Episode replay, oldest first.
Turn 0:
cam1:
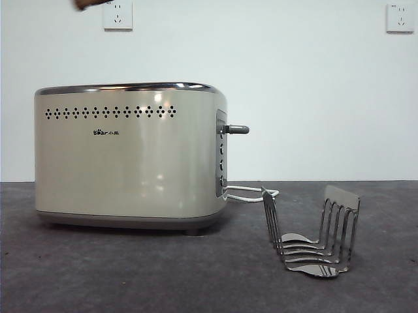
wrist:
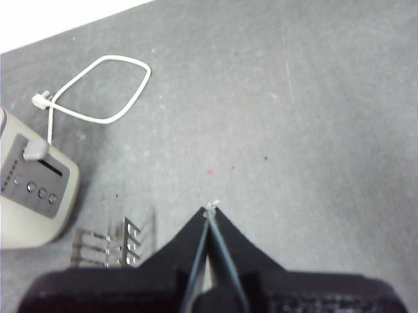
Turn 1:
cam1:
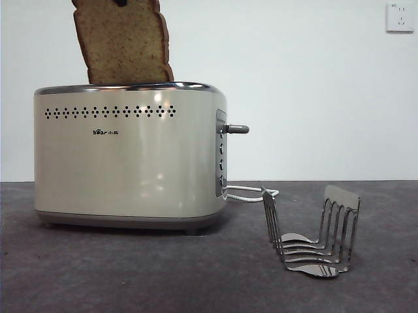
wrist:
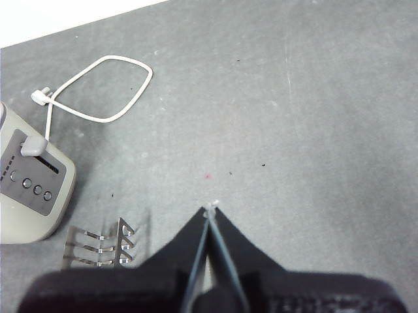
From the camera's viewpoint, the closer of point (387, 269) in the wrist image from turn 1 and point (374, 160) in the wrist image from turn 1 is point (387, 269) in the wrist image from turn 1.
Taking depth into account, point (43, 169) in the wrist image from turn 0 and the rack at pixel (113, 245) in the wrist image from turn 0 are 14.8 cm apart.
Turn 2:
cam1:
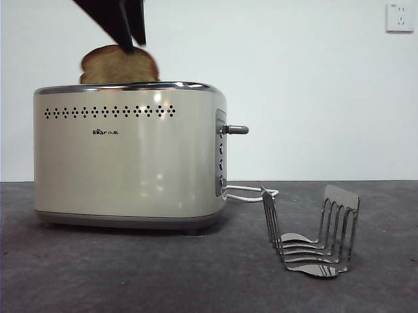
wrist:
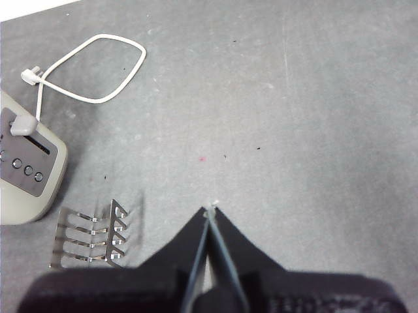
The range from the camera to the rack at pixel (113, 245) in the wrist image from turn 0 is 43.6 cm.
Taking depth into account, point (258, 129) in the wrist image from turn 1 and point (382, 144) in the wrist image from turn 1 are 18.1 cm apart.
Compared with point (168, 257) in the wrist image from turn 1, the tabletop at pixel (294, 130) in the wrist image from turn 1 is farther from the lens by 38.7 cm.
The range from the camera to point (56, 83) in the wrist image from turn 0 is 66.3 cm.
